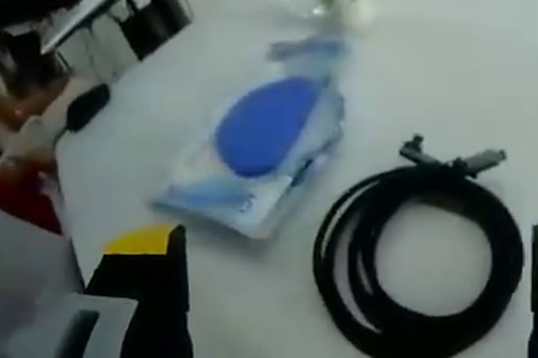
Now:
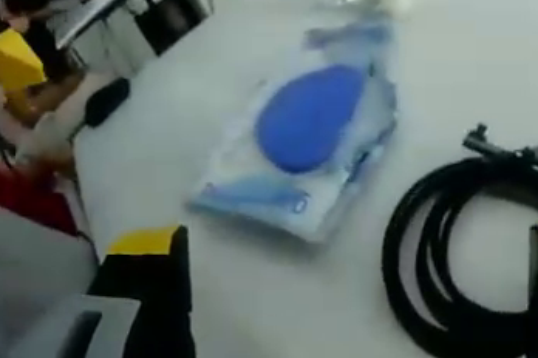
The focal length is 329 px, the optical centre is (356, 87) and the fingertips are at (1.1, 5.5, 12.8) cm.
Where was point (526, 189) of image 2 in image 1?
[458, 198]
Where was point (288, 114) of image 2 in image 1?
[246, 123]
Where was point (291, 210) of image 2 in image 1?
[238, 210]
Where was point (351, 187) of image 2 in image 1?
[294, 191]
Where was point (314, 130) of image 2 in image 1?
[269, 137]
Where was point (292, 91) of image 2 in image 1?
[252, 101]
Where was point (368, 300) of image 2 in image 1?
[307, 297]
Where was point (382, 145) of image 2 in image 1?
[326, 154]
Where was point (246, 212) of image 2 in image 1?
[200, 211]
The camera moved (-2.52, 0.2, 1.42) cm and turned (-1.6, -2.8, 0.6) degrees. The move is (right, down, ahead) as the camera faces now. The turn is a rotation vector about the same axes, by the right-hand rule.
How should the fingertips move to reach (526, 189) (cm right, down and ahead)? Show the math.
Match in image 1: (458, 198)
Lens distortion: too large to triangulate
Estimated depth ≈ 15.2 cm
Right of the camera ≈ 9.0 cm
Down from the camera ≈ 5.4 cm
Offset = (right, down, depth) - fingertips = (9.0, 5.4, 15.2) - (1.1, 5.5, 12.8) = (7.9, -0.1, 2.4) cm
If I closed now, would that point be between the fingertips? no
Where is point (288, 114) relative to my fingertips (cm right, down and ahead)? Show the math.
Match in image 1: (246, 123)
Lens distortion: too large to triangulate
Estimated depth ≈ 24.4 cm
Right of the camera = (x - centre x) · depth / focal length = (288 - 356) · 24.4 / 329 = -5.0 cm
Down from the camera = (y - centre y) · depth / focal length = (114 - 87) · 24.4 / 329 = 2.0 cm
Offset = (right, down, depth) - fingertips = (-5.0, 2.0, 24.4) - (1.1, 5.5, 12.8) = (-6.1, -3.5, 11.6) cm
If I closed now, would that point be between the fingertips? no
